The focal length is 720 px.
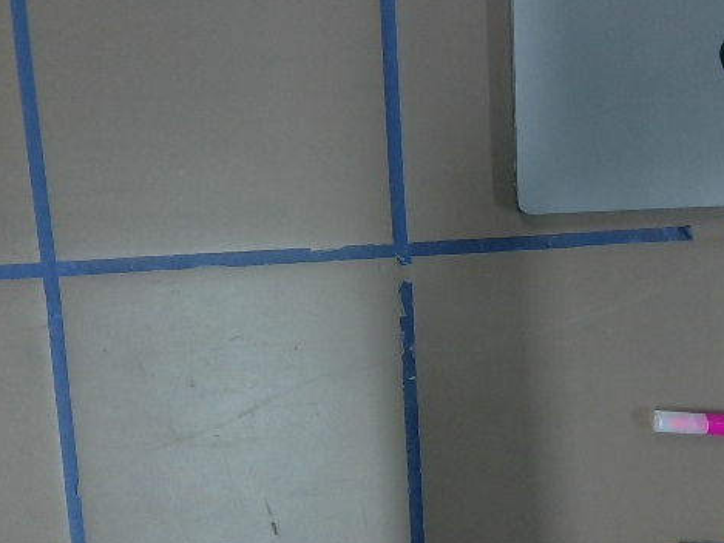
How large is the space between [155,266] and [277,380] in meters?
0.115

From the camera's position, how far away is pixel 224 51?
48.9 centimetres

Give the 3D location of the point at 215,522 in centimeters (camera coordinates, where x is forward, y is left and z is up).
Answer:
(51.3, 10.6, -18.1)

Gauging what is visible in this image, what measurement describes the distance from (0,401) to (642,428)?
45.7cm

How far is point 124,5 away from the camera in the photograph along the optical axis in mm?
486

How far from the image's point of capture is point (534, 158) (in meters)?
0.488

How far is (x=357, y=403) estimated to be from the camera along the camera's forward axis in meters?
0.508

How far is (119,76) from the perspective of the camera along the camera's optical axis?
1.608 ft

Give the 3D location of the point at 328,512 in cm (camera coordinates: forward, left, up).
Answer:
(51.4, 2.5, -17.5)

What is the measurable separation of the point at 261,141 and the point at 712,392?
36.9 cm

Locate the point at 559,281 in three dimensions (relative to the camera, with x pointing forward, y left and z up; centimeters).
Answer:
(50.2, -14.0, -0.7)

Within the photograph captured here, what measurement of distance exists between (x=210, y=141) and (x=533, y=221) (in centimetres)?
22.8

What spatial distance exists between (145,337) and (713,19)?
44.4 centimetres

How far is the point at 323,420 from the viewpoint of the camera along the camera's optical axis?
20.02 inches

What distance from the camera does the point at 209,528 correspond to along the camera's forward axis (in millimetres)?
514

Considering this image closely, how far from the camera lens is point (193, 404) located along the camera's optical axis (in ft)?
1.663

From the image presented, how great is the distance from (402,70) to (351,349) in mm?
195

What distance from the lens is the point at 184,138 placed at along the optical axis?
49.3 cm
